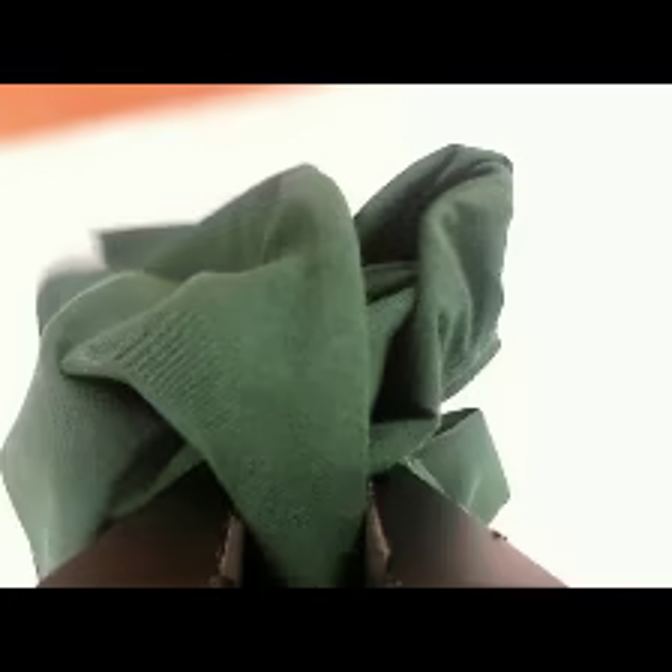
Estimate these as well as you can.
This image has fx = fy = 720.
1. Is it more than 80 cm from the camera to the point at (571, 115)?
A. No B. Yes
A
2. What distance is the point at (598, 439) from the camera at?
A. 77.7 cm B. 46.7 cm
B
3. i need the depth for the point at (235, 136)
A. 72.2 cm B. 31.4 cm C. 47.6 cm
C
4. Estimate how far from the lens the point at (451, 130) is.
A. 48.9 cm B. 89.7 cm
A
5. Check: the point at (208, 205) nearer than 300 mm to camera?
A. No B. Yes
A
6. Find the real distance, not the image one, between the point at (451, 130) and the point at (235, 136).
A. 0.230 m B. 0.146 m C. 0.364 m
B
